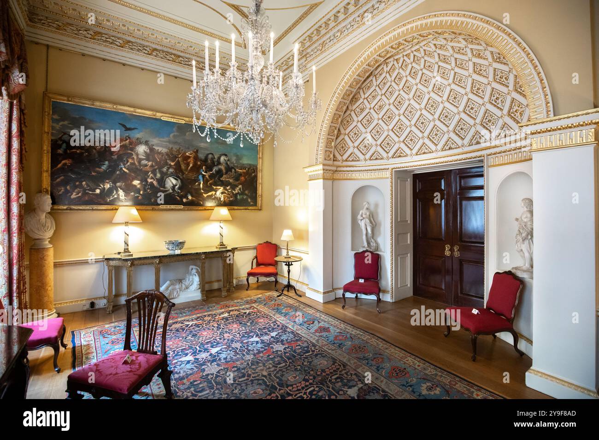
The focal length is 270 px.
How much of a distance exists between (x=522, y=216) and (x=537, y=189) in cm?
101

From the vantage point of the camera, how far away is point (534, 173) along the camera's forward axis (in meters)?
2.91

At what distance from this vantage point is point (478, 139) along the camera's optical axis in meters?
4.44

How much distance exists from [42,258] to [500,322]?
7.11 meters

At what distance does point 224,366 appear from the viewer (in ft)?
11.0

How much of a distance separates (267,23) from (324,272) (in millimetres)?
4627

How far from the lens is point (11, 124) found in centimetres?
382

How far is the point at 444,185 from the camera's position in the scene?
565 cm

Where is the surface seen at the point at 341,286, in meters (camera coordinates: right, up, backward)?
(0.98, -1.58, -6.27)

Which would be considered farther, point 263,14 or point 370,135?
point 370,135

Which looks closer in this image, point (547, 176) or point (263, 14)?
point (547, 176)

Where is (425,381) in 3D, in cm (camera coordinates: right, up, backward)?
(144, -185, -305)

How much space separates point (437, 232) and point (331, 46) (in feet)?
14.9

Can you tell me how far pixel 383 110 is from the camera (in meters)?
5.71

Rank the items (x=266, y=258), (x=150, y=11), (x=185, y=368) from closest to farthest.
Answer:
(x=185, y=368)
(x=150, y=11)
(x=266, y=258)

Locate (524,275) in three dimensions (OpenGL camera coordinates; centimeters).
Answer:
(314, -78, -371)

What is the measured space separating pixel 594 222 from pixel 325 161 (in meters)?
4.31

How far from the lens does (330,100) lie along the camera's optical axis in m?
5.69

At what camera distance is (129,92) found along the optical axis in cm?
572

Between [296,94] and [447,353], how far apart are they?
4.16 m

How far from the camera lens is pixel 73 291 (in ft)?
17.0
